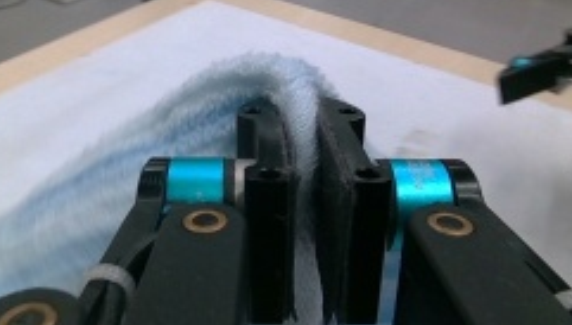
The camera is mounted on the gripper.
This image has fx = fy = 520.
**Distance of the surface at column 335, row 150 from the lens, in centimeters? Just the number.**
9.0

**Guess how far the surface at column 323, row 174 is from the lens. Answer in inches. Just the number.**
3.7

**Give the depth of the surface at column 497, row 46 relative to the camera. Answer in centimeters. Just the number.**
220.9

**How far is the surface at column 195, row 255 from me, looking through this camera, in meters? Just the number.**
0.063

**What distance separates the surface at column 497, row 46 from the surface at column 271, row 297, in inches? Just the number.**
92.9

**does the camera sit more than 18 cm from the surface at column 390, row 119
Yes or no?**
yes

